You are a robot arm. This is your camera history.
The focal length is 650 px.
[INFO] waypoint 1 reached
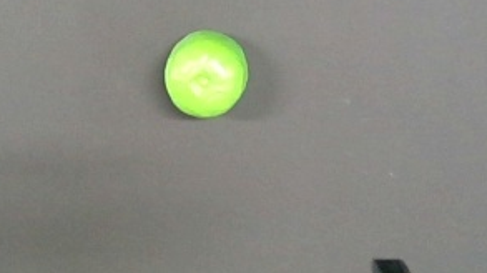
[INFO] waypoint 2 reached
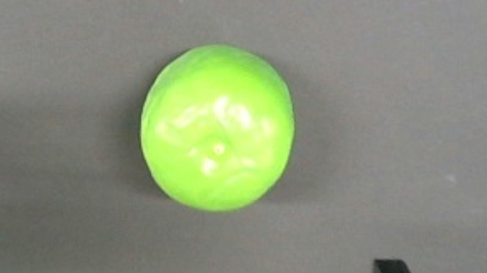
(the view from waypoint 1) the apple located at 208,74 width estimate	7.6 centimetres
